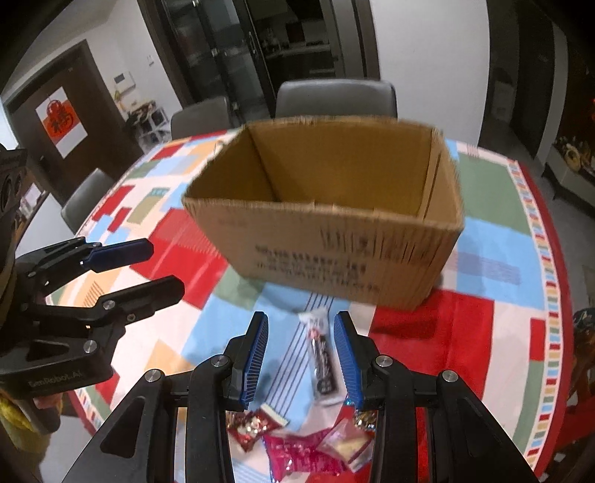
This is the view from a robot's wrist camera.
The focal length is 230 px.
Query: how much further is the surface at (200, 97) than the surface at (423, 159) from the cam
Round it.
Result: approx. 126 centimetres
Query: depth check: the surface at (449, 363) vs the surface at (273, 99), which is farther
Result: the surface at (273, 99)
Query: Depth of the surface at (378, 149) from the viewer? Round it.
Result: approx. 23 centimetres
Query: If I'm looking through this camera, how far away is the surface at (434, 248)? Round it.
Result: approx. 13 centimetres
Query: Not the pixel distance, the real one: how far is the surface at (423, 159) from the surface at (273, 99)? Round it.
Result: approx. 152 centimetres
Query: What's the length of the vector from the surface at (434, 248) to the surface at (378, 149)? Round it.
Result: approx. 15 centimetres
Query: From this vantage point, how far off is the surface at (480, 328)? Round it.
Result: approx. 20 centimetres
